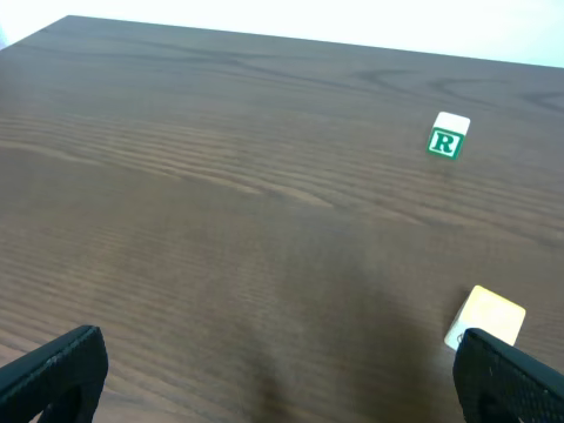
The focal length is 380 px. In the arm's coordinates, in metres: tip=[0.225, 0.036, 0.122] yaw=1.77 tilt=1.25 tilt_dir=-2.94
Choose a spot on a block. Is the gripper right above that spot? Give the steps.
Block: pixel (490, 313)
Where the gripper would land: below the picture
Error right in the picture: about 0.125 m
Error up in the picture: about 0.072 m
Picture right, in the arm's axes = (cos(yaw), sin(yaw)) = (cos(1.77), sin(1.77)) = (-0.198, 0.980)
Picture up, in the arm's axes = (-sin(yaw), cos(yaw)) = (-0.980, -0.198)
Move = error right * picture right + error up * picture up = 0.125 * (-0.198, 0.980) + 0.072 * (-0.980, -0.198) = (-0.095, 0.108) m
New position = tip + move = (0.225, 0.036) + (-0.095, 0.108) = (0.130, 0.144) m
Distance to move = sqrt((-0.095)^2 + 0.108^2) = 0.144 m
Lined up (within 0.02 m)? 0.144 >= 0.02, so no
